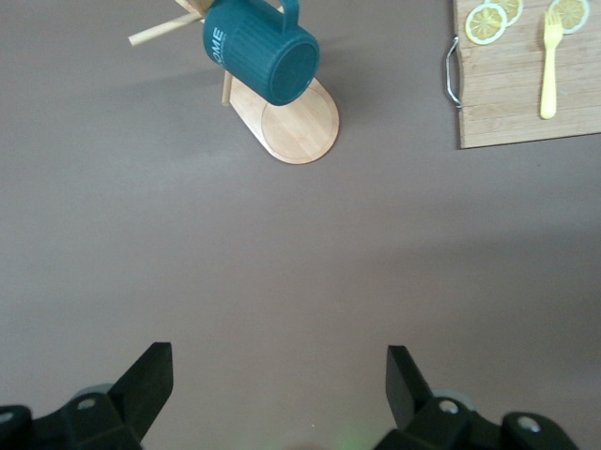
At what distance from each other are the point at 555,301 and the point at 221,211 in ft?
2.00

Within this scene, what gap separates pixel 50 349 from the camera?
27.50 inches

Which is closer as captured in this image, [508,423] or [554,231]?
[508,423]

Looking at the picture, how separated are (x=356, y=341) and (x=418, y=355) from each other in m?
0.12

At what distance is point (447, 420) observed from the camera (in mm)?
103

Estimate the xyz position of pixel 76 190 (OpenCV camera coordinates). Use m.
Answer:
(-0.408, -0.069, 0.650)

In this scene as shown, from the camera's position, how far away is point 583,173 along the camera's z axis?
604 millimetres

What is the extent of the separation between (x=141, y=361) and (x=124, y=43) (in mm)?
645

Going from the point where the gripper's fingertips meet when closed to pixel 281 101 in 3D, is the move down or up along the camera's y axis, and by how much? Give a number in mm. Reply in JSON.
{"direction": "up", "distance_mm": 194}

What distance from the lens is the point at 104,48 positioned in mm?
612

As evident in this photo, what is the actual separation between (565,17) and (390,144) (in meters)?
0.32

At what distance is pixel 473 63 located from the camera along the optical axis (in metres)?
0.57

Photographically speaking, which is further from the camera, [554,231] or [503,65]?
[554,231]

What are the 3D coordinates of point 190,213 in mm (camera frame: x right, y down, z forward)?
(-201, -28, 646)

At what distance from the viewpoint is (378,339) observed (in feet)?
2.17

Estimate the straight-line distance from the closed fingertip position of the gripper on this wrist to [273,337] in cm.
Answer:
52.9

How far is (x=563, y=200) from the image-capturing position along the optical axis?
61.2cm

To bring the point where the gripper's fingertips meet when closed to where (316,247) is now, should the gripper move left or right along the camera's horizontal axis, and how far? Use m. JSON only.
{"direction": "right", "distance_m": 0.034}

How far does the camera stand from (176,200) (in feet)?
2.11

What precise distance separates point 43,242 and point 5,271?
9.9cm

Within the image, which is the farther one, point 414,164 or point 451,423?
point 414,164

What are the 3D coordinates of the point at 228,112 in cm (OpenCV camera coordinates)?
(-12.7, -19.8, 61.8)

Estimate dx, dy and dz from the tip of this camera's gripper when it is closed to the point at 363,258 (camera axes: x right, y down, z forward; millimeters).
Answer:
(117, -11, 478)

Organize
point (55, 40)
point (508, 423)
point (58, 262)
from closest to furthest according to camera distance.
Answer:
1. point (508, 423)
2. point (55, 40)
3. point (58, 262)

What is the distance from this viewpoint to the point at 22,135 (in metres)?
0.64

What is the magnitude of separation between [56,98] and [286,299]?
53.5 cm

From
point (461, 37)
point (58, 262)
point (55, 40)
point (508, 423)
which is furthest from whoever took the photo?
point (58, 262)
